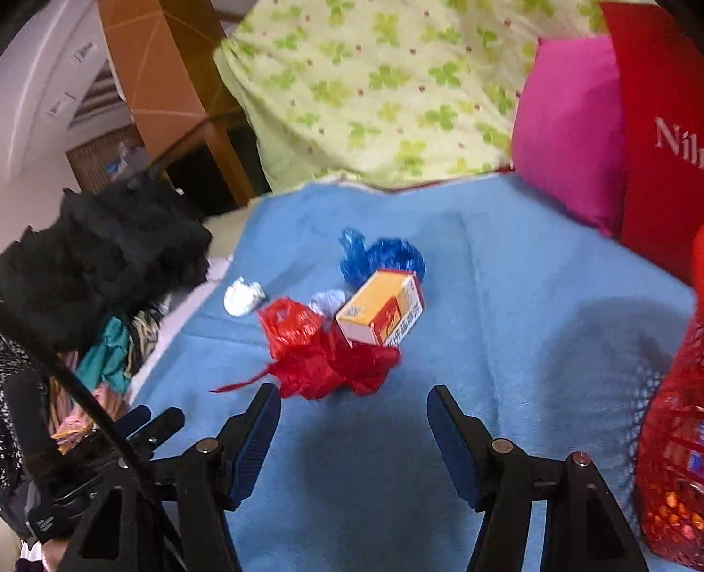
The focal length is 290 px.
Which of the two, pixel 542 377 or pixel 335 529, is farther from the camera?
pixel 542 377

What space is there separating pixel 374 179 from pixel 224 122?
1.968 ft

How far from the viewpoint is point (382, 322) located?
0.250m

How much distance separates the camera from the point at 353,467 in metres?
0.184

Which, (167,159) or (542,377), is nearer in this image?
(542,377)

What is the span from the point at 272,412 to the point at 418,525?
0.427ft

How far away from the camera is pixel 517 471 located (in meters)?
0.057

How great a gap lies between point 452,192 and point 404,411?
497 millimetres

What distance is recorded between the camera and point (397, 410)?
0.214 meters

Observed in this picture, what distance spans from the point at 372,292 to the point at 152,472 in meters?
0.233

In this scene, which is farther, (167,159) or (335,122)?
(167,159)

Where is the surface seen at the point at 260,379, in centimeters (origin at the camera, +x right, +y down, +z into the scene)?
(-10.1, 10.1, 29.7)

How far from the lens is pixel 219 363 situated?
0.348 meters

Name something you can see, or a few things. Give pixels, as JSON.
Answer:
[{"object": "red mesh basket", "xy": [675, 403]}]

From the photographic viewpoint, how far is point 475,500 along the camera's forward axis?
58mm

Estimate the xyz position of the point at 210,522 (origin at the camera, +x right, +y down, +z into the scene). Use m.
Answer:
(-0.032, 0.052, 0.042)

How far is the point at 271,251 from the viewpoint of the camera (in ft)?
2.009

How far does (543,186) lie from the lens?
0.414 m
